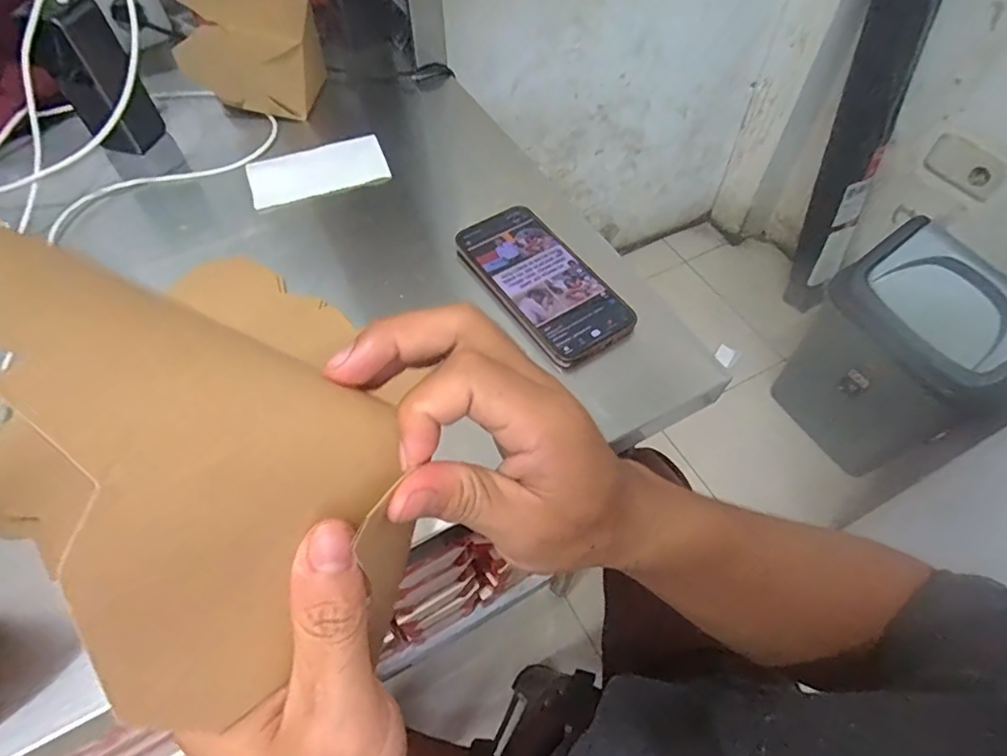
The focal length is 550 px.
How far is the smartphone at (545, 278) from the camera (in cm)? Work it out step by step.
Opposite edges: (483, 220), (605, 350)
Real size across the line of sight ≈ 14.9 cm
Size in the image = √((605 - 483)² + (350 - 220)²) = 178 px
Distance = focal length × real size / size in the image = 550 × 14.9 / 178 = 46.0 cm
